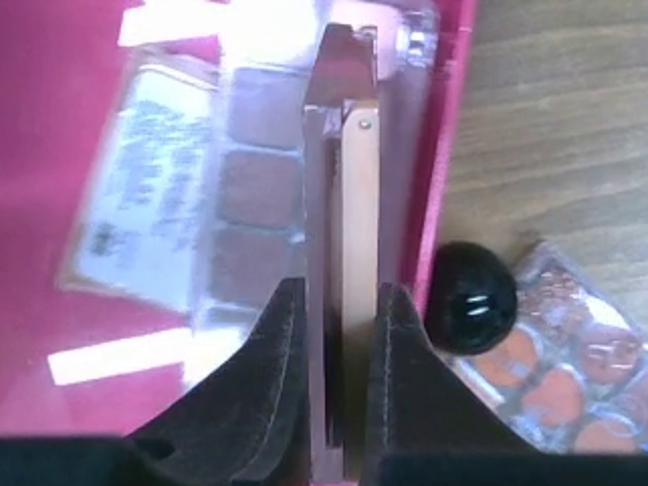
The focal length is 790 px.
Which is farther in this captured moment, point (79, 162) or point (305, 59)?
point (79, 162)

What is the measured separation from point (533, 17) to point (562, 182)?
0.05m

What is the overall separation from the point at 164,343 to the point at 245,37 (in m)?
0.09

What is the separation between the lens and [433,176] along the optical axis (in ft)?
0.59

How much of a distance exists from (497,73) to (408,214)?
57mm

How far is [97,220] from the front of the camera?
21.4cm

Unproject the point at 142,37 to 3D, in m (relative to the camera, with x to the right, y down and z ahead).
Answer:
(-0.048, -0.055, 0.213)

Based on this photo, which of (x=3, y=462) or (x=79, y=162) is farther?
(x=79, y=162)

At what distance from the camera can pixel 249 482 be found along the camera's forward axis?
2.85 inches

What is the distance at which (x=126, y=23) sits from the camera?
21.3 centimetres

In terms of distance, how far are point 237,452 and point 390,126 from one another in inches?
4.82

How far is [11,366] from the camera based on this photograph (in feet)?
0.78

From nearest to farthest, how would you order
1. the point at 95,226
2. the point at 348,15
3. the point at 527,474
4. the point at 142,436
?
1. the point at 527,474
2. the point at 142,436
3. the point at 348,15
4. the point at 95,226

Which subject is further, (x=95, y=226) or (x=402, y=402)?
(x=95, y=226)

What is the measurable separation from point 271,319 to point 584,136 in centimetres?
13.4

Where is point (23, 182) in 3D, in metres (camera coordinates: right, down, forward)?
(-0.084, -0.017, 0.227)

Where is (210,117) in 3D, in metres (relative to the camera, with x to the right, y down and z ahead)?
(-0.029, -0.033, 0.208)

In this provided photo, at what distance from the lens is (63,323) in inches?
9.25

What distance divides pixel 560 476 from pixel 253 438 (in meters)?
0.05

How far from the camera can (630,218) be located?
22.4cm

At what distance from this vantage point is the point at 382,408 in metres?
0.09

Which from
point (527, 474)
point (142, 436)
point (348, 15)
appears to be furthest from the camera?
point (348, 15)

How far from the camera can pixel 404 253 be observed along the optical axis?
0.20 m
